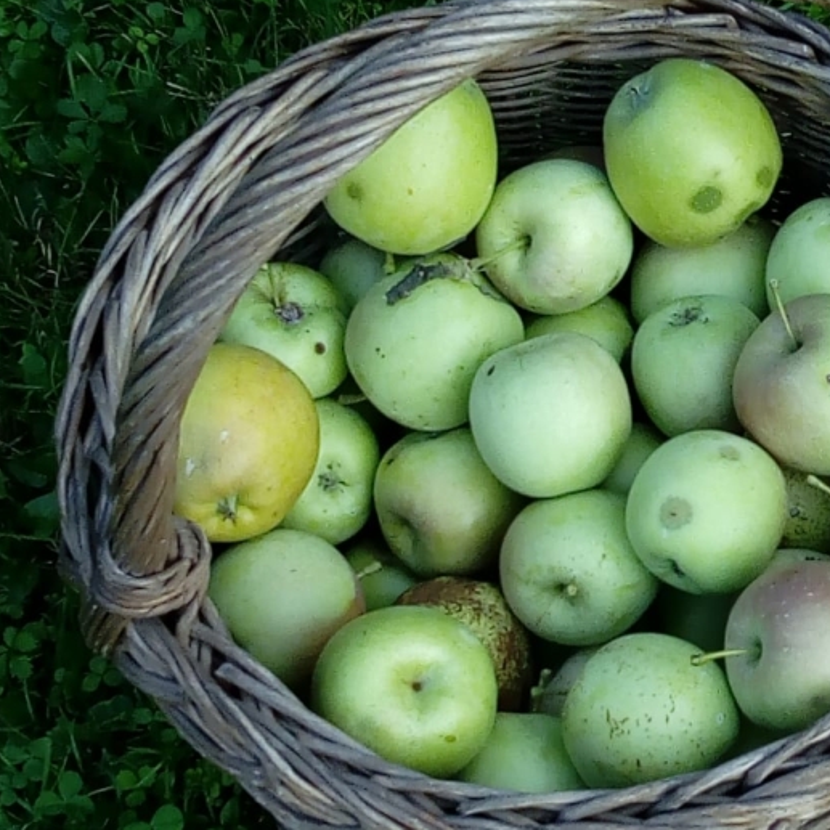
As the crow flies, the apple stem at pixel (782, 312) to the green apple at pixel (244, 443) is 20.0 centimetres.
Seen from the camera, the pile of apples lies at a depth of 77.0 centimetres.
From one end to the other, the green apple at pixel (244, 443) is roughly 6.9 centimetres.
